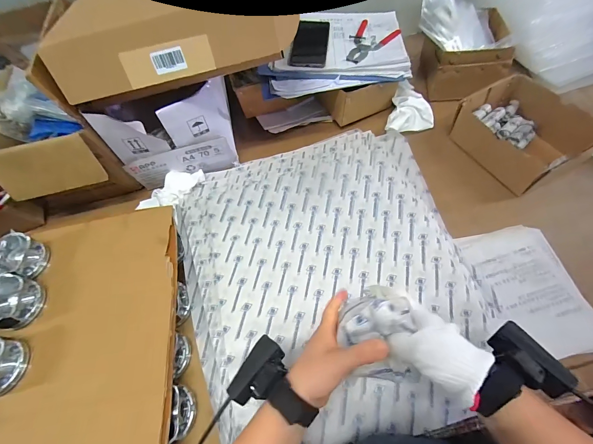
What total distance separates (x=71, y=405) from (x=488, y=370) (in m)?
0.531

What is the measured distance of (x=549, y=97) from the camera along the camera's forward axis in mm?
570

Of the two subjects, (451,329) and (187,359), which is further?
(187,359)

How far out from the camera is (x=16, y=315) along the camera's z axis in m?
0.456

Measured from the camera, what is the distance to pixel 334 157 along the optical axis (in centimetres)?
63.2

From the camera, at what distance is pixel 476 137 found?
1.911 ft

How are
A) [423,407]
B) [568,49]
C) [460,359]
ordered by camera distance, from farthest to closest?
[568,49] → [423,407] → [460,359]

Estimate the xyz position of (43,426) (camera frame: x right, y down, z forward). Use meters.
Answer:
(-0.348, 0.282, 0.396)

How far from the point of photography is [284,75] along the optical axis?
2.079 feet

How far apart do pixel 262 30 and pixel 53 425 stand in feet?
2.090

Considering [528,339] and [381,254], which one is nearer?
[528,339]

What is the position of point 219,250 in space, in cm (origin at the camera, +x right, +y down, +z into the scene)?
(-14.8, 5.6, 55.4)

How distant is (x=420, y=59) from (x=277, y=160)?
51.7cm

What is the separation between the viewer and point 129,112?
65.4 centimetres

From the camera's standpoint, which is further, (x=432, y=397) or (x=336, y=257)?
(x=336, y=257)

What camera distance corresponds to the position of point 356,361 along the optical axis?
27.6cm

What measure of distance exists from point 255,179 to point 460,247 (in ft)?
1.400

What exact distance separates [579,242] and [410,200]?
0.303 metres

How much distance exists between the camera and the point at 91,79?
0.475m

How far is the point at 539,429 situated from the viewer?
0.253 m

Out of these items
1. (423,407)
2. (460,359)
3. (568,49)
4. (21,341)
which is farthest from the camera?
(568,49)

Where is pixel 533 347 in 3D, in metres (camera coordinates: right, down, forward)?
(0.240, 0.127, 0.291)

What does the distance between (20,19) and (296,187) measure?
0.686 meters
